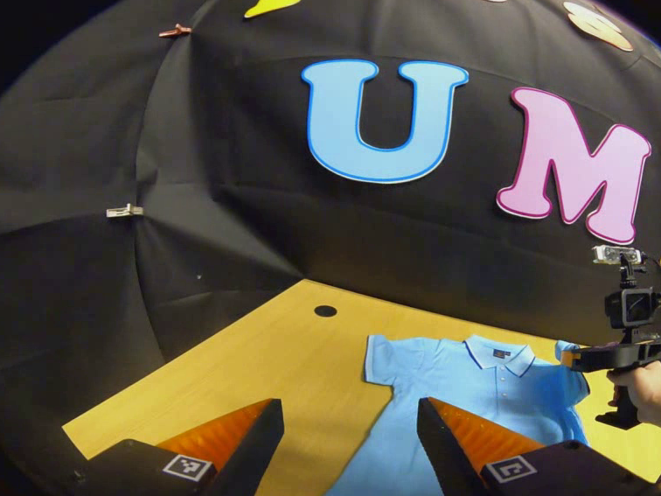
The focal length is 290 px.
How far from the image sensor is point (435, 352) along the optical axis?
1.613 feet

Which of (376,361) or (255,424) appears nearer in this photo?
(255,424)

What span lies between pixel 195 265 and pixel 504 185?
0.752 meters

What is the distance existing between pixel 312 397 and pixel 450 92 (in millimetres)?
625

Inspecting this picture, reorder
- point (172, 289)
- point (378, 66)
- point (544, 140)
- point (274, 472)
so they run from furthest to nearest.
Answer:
point (172, 289), point (378, 66), point (544, 140), point (274, 472)

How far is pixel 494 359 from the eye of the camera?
0.459 meters

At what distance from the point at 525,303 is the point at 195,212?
2.740 ft

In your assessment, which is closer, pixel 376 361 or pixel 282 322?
pixel 376 361

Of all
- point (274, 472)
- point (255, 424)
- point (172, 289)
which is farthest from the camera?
point (172, 289)

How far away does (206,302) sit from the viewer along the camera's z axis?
2.422 ft

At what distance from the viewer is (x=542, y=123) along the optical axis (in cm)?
35.4

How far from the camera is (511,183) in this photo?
426mm

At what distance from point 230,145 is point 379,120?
0.371 meters

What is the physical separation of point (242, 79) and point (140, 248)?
1.754 feet

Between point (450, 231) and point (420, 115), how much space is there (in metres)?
0.263

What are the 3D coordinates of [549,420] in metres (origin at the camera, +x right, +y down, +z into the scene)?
(0.338, 0.297, 0.256)

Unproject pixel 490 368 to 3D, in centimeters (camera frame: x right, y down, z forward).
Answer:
(30.0, 25.4, 42.7)

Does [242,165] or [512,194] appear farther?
[242,165]

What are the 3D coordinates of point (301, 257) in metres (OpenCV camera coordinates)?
(-0.077, 0.027, 0.735)

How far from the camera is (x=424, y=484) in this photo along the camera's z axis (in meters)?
0.196

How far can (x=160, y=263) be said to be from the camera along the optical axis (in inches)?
25.49

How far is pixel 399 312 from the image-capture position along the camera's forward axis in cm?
62.9

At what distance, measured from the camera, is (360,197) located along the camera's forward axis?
569 millimetres
